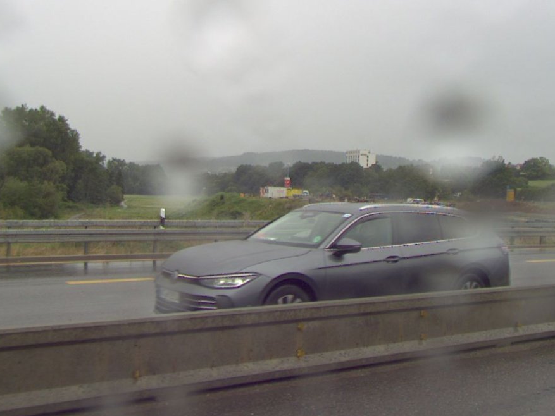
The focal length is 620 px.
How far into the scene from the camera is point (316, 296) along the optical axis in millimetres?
6662

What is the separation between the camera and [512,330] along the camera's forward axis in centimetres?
707

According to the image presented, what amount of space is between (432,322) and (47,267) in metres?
11.6

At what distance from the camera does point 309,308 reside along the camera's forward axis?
5.40 metres

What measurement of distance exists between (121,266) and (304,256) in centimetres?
1064

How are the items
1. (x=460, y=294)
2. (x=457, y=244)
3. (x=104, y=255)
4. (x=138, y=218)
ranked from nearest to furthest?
(x=460, y=294) < (x=457, y=244) < (x=104, y=255) < (x=138, y=218)

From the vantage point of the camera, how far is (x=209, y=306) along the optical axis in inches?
274

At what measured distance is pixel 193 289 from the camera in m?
6.94

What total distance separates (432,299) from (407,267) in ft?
1.36

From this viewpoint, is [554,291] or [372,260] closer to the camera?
[372,260]

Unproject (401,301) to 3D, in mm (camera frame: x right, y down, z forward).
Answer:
(1173, 855, 6118)

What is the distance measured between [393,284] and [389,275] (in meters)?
0.87

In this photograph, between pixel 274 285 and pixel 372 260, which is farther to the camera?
pixel 372 260

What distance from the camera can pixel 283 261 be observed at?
6635 mm

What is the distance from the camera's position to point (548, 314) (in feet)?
24.8

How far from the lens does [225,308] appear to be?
685cm

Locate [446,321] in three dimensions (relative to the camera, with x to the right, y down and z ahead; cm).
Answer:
(168, 109, 647)

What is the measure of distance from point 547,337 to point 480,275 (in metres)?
1.10

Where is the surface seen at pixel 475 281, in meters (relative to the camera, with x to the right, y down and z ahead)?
(2.43, 0.87, 7.99)

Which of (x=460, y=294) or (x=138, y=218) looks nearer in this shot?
(x=460, y=294)

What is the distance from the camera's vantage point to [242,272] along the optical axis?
699cm

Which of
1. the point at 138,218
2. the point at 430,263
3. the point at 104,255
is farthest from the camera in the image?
the point at 138,218

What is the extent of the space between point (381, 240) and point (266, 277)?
1417mm
